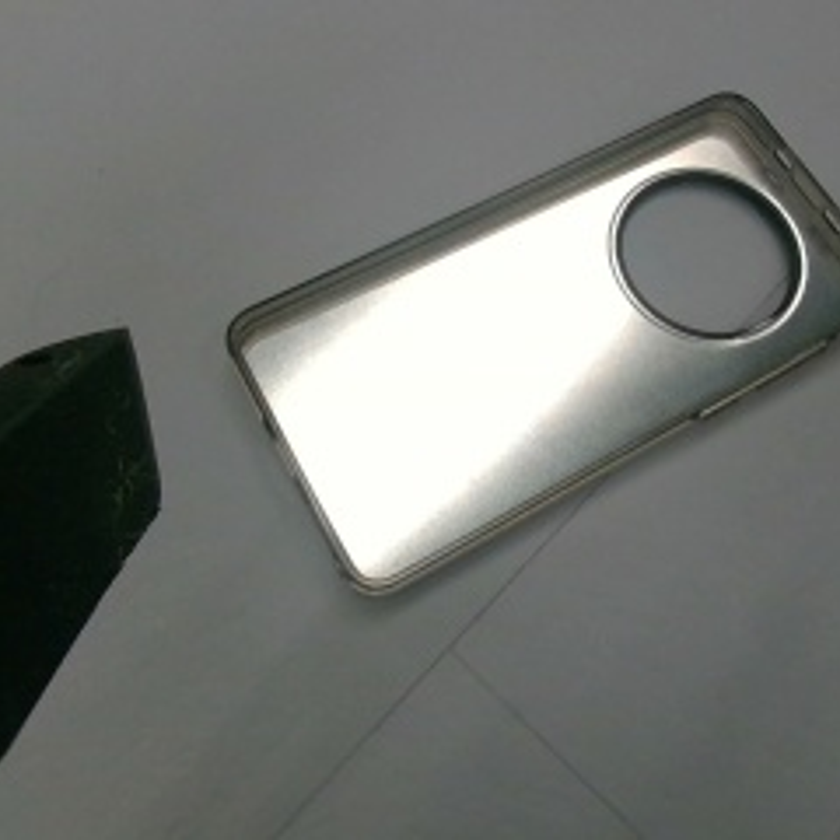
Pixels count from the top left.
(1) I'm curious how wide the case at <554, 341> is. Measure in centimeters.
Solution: ~8.3cm
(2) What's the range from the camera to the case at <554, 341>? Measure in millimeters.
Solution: ~204mm
